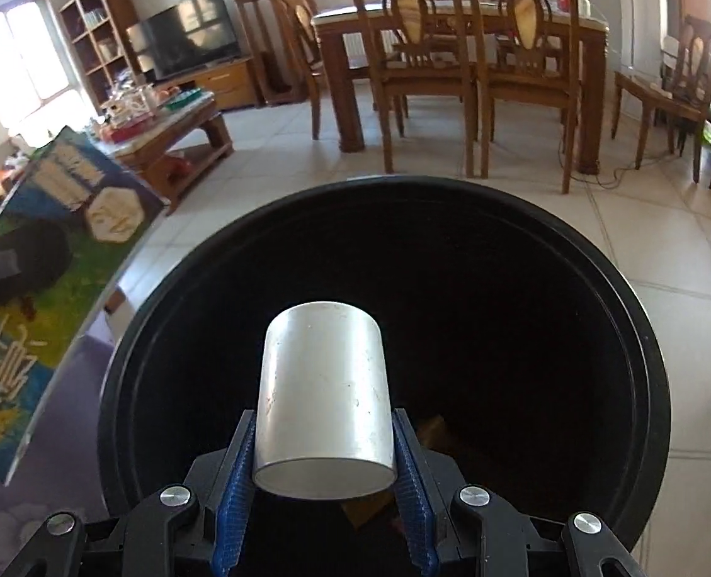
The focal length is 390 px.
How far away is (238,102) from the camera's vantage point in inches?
126.46

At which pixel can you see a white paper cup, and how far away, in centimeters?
[324, 393], 10.3 centimeters

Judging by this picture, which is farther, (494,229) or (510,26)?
(510,26)

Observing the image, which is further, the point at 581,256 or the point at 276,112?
the point at 276,112

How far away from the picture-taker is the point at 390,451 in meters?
0.098

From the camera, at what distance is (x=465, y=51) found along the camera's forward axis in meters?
1.397

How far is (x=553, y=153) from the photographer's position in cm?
187.5

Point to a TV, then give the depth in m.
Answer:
(191, 31), 2.939 m

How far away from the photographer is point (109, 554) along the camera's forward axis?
54mm

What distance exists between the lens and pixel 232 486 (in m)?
0.081

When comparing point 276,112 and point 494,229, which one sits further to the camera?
point 276,112

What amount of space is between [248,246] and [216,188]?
1980mm

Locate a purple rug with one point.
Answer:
(21,513)

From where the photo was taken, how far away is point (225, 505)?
7.3 cm

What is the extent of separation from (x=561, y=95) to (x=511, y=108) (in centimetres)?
111.0

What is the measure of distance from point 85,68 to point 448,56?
13.953ft

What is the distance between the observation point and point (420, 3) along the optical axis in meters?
1.262

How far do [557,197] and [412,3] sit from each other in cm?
103.0

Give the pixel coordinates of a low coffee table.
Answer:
[166,123]

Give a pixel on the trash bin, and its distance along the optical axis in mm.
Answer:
(626, 362), 166 mm

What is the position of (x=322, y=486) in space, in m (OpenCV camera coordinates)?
(-0.008, 0.055, 0.098)

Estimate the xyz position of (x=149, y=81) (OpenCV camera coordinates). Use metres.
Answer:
(-2.142, -2.337, 3.387)
